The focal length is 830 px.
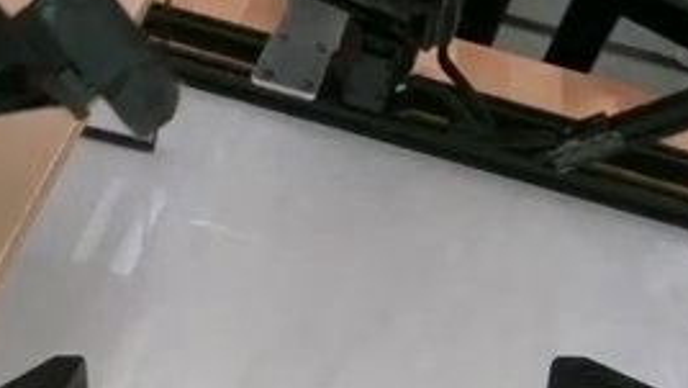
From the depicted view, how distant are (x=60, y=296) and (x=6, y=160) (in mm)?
163

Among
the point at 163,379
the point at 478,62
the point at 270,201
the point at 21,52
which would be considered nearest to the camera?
the point at 21,52

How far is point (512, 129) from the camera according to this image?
648mm

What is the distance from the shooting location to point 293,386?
448 millimetres

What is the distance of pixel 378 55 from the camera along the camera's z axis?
61.1 cm

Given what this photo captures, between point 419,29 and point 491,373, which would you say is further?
point 419,29

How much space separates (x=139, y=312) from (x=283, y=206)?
132mm

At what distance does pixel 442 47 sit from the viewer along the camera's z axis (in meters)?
0.602

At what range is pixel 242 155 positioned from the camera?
0.580 m

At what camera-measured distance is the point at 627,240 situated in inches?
23.99

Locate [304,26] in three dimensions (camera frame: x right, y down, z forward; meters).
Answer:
(-0.035, -0.133, 0.676)

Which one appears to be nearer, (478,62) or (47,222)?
(47,222)

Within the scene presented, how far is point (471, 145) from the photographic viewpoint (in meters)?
0.626

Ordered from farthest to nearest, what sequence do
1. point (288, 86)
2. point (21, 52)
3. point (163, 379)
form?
1. point (288, 86)
2. point (163, 379)
3. point (21, 52)

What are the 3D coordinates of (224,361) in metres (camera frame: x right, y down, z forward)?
(-0.067, 0.092, 0.449)

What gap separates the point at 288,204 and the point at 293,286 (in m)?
0.071

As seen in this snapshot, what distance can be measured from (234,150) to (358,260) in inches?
4.84

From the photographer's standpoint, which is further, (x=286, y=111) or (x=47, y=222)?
(x=286, y=111)

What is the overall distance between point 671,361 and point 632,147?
7.24 inches

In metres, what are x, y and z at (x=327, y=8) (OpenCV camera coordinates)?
(-0.017, -0.153, 0.702)

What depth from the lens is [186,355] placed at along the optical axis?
1.462 feet

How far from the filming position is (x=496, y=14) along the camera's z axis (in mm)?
894
